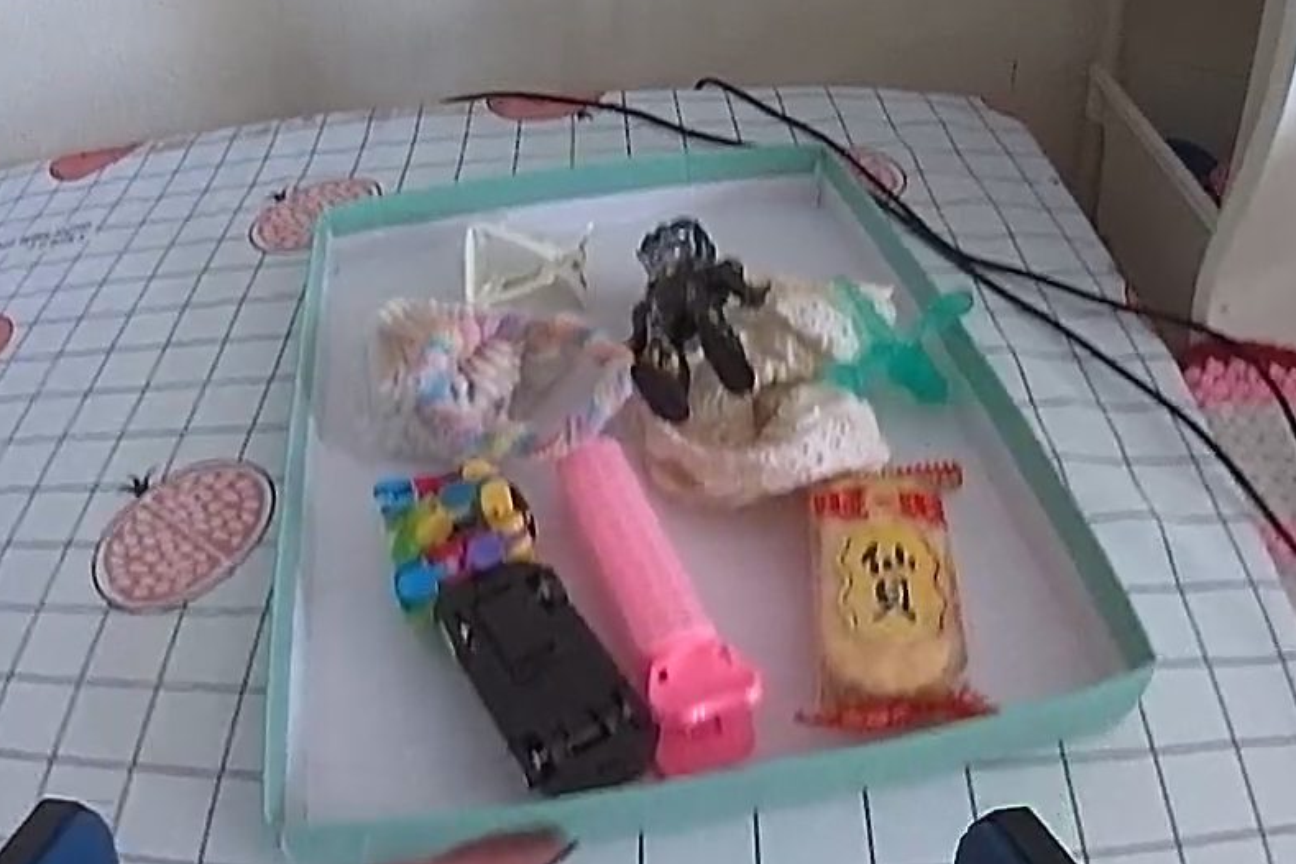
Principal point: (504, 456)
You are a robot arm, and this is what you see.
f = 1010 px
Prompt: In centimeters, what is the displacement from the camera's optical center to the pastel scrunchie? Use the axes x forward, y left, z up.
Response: (32.7, 2.3, 4.0)

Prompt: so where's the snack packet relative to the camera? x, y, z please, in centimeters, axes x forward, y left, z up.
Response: (25.4, -9.7, -2.7)

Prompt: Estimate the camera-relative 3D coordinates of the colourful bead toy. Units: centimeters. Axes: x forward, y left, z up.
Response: (28.5, 2.0, -0.3)

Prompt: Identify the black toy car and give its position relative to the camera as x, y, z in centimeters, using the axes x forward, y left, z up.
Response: (25.6, -0.5, -4.3)

